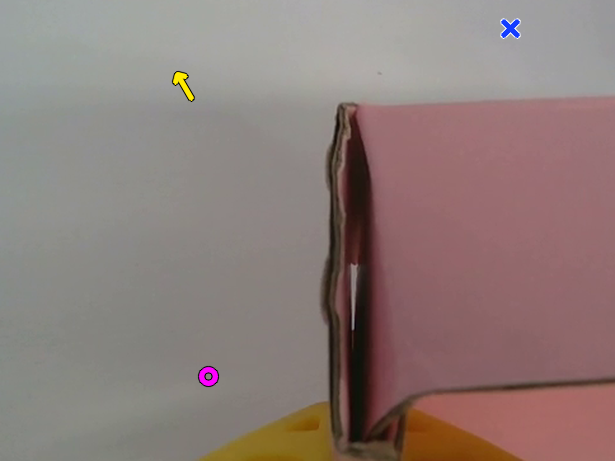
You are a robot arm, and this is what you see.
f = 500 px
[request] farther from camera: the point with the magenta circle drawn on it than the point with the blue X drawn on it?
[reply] No.
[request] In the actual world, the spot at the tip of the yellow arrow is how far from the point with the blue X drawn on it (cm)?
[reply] 28.5
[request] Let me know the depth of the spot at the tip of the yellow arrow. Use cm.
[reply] 28.8
